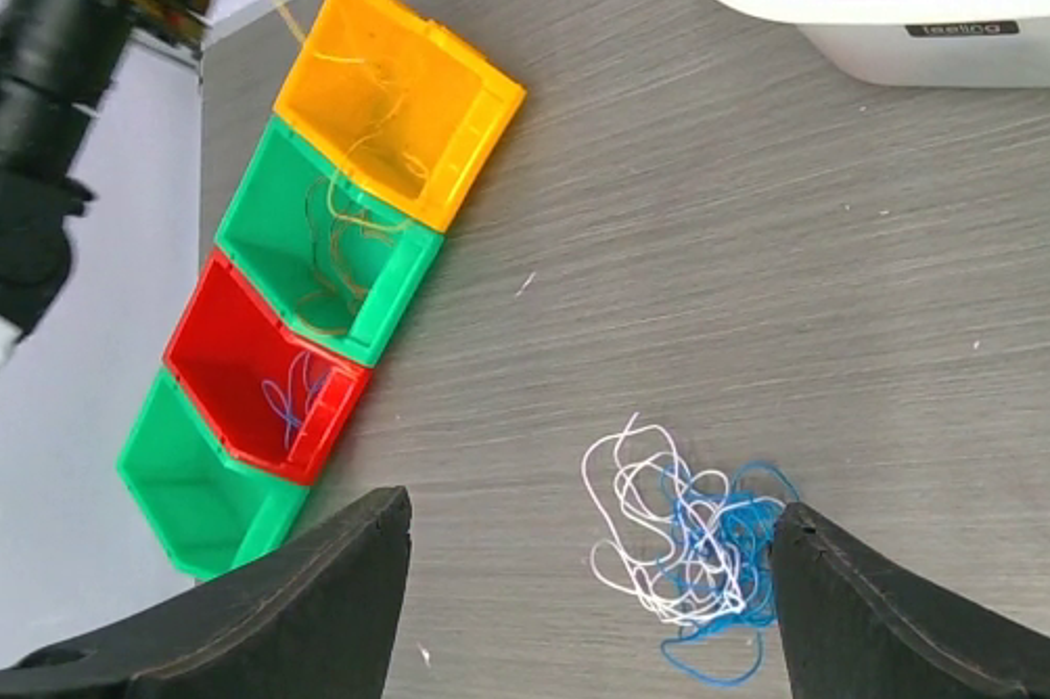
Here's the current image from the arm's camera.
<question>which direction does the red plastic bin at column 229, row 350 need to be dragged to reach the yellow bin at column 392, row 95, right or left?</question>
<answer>right</answer>
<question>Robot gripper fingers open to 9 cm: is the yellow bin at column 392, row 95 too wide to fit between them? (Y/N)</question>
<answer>Y</answer>
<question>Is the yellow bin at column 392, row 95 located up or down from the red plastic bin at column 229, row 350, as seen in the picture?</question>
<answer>up</answer>
